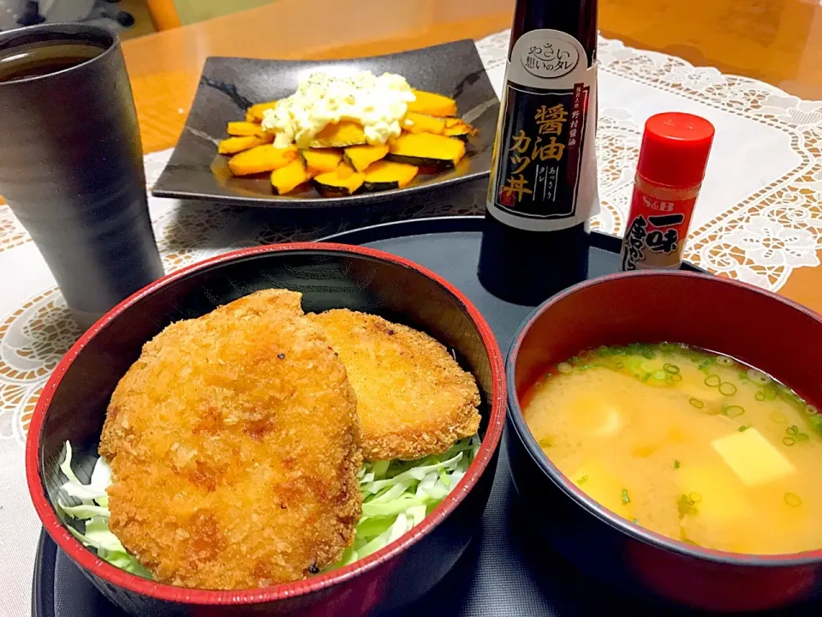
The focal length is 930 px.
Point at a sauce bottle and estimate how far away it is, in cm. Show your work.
Location: (666, 189)
Endpoints: (646, 268), (685, 114)
Size in the image = √((685 - 646)² + (268 - 114)²) = 159 px
Real size ≈ 6.7 cm
Depth = focal length · real size / size in the image = 930 · 6.7 / 159 = 39.2 cm
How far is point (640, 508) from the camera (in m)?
0.315
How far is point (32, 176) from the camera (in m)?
0.394
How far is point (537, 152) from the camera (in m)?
0.391
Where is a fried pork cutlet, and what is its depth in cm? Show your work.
Location: (235, 449)
Endpoints: (212, 588), (261, 292)
Size in the image = √((261 - 212)² + (588 - 292)²) = 300 px
Real size ≈ 9.4 cm
Depth = focal length · real size / size in the image = 930 · 9.4 / 300 = 29.1 cm
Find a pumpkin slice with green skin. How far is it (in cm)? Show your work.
Location: (426, 150)
Endpoints: (390, 148), (464, 152)
Size in the image = √((464 - 390)² + (152 - 148)²) = 74 px
Real size ≈ 4.3 cm
Depth = focal length · real size / size in the image = 930 · 4.3 / 74 = 54.0 cm
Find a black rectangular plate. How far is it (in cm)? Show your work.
Location: (280, 83)
Endpoints: (175, 147), (493, 93)
Size in the image = √((493 - 175)² + (147 - 93)²) = 323 px
Real size ≈ 21.4 cm
Depth = focal length · real size / size in the image = 930 · 21.4 / 323 = 61.6 cm
